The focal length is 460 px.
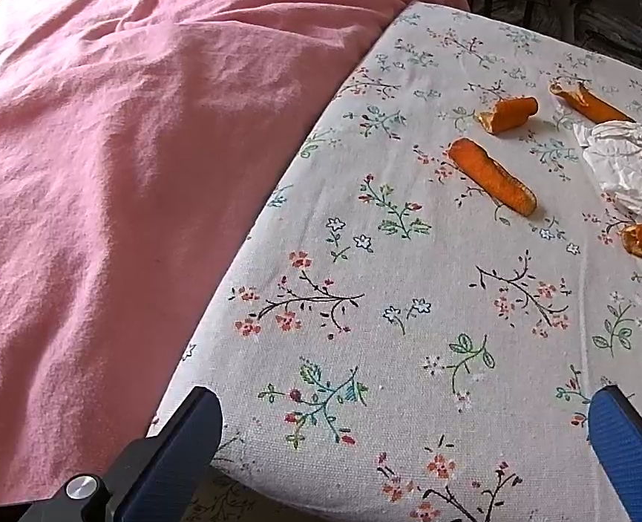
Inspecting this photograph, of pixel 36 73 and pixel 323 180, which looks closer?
pixel 323 180

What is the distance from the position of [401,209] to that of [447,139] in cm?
8.4

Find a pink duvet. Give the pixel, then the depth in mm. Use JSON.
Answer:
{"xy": [56, 136], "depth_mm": 249}

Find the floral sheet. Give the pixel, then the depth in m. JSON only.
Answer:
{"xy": [479, 315], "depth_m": 0.212}

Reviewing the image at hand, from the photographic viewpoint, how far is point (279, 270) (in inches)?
8.87

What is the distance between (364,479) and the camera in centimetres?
16.3

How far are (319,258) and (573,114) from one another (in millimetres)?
270

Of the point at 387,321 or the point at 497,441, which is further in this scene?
the point at 387,321

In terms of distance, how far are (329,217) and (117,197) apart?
11.6cm

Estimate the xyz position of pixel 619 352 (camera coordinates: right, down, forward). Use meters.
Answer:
(0.151, 0.048, 0.196)

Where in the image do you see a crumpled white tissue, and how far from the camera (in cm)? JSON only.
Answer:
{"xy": [631, 170], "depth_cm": 25.8}

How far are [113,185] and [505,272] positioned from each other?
0.707ft

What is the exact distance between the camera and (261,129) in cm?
28.6

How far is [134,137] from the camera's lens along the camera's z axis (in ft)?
0.79

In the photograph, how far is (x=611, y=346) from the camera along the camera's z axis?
0.20 m

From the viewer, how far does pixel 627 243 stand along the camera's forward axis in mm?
239

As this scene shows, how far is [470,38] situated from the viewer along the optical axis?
410 millimetres

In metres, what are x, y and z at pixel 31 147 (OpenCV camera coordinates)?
(-0.189, -0.071, 0.245)

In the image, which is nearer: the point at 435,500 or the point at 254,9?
the point at 435,500

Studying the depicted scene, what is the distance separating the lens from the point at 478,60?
383 millimetres
